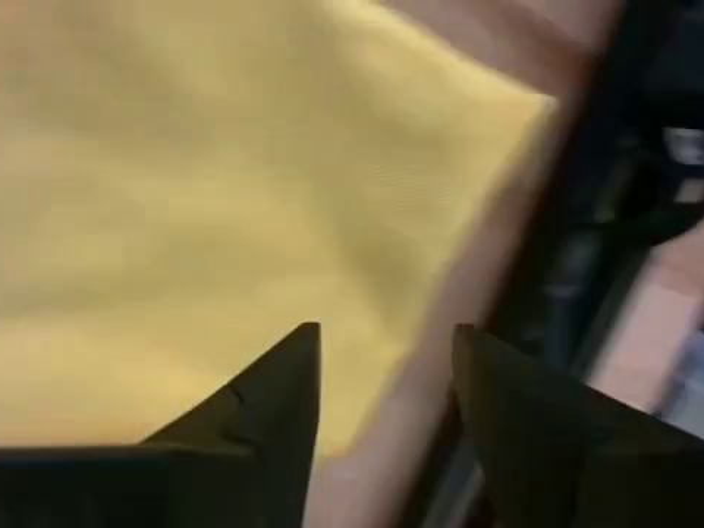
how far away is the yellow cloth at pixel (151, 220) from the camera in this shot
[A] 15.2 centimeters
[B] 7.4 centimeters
[A]

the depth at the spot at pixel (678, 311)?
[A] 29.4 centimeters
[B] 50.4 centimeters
[A]

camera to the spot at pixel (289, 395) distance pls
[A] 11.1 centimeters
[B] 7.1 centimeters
[B]

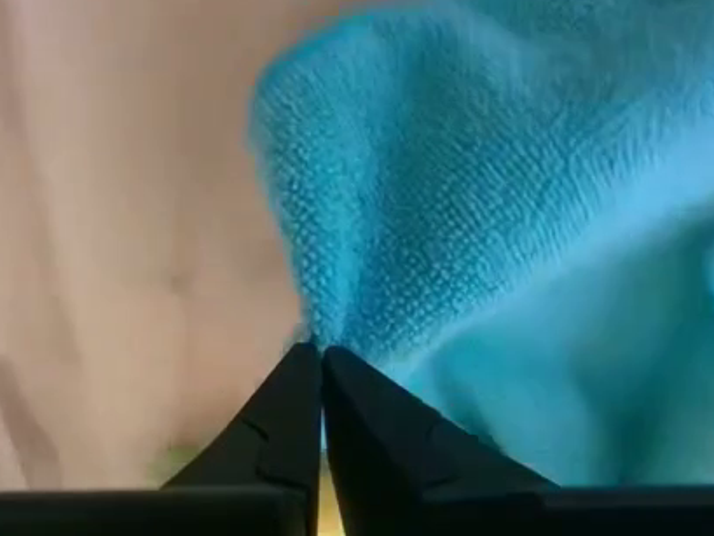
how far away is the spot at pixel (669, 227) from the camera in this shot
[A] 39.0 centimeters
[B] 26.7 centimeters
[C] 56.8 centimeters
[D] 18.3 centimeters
[D]

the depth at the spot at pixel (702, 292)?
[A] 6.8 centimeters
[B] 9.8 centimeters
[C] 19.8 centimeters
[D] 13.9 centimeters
[C]

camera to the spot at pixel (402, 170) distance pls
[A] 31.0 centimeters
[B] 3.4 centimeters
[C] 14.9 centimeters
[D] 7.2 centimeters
[C]

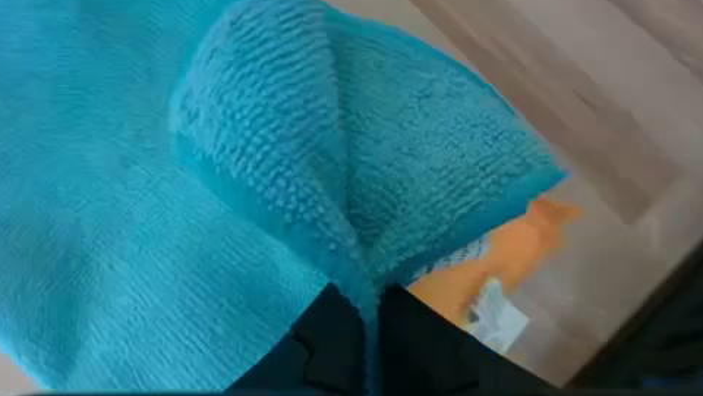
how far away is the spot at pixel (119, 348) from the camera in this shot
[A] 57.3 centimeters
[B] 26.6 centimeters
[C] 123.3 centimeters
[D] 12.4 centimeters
[D]

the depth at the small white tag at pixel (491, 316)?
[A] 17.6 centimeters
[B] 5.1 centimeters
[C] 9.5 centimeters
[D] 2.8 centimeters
[A]

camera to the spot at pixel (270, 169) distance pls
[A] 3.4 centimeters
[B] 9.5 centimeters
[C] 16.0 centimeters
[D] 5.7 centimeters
[B]

